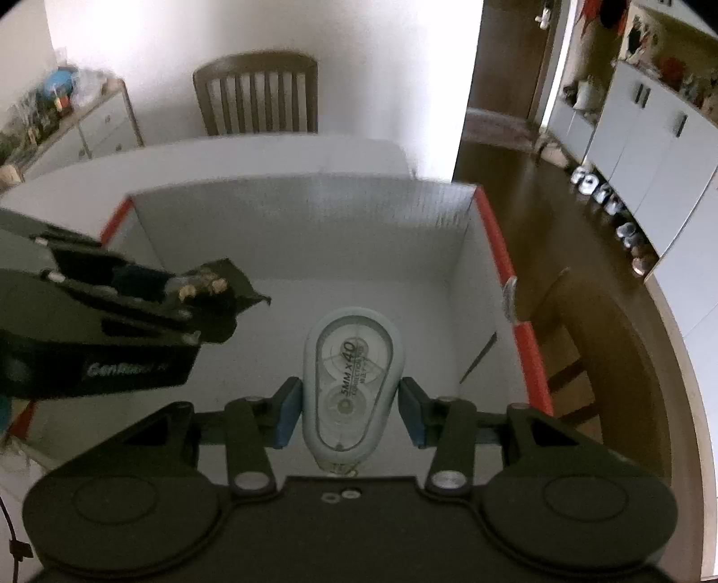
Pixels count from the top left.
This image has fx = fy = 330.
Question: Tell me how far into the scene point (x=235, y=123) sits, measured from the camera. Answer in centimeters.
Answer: about 103.2 centimeters

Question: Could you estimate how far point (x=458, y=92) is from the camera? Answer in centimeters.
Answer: about 93.3 centimeters

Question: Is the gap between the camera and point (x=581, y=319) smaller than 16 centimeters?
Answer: no

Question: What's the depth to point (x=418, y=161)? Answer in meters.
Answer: about 1.193 meters

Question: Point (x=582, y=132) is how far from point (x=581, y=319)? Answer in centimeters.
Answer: about 233.6 centimeters

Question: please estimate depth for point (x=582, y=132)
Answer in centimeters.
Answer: about 169.4 centimeters

